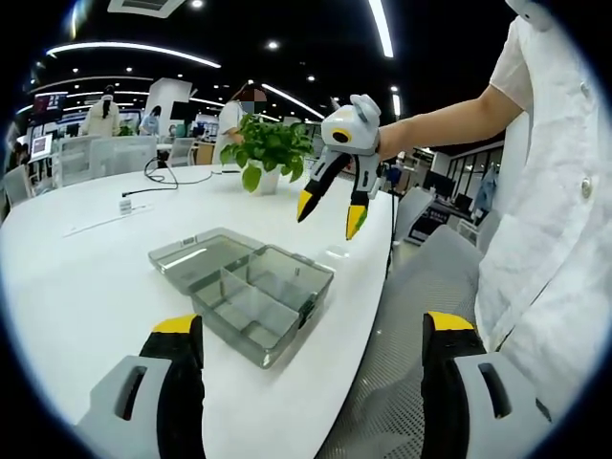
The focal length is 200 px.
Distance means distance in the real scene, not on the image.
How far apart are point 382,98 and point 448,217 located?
3.337 metres

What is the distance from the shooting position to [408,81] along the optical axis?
9.414 ft

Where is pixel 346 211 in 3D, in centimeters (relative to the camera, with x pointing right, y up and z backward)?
(14.7, 6.9, -80.7)

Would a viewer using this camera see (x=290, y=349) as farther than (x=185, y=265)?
No

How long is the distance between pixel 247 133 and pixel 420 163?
604.4cm

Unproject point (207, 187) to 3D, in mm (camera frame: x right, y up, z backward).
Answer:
(-399, 159, -704)

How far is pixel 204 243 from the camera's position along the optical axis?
1.027 ft

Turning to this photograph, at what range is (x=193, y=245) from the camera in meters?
0.297

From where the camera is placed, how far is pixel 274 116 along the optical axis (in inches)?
203.60

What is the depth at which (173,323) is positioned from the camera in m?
0.075

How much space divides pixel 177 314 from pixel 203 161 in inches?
179.25

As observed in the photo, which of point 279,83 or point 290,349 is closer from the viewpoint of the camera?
point 290,349

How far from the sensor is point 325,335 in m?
0.229

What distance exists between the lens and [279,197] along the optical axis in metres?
0.781

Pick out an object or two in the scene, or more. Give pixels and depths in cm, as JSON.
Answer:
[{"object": "potted plant", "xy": [269, 154], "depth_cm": 67.3}]

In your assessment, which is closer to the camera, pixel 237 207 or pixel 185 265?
pixel 185 265

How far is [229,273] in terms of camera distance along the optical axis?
0.222 metres

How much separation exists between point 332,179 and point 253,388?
305 mm
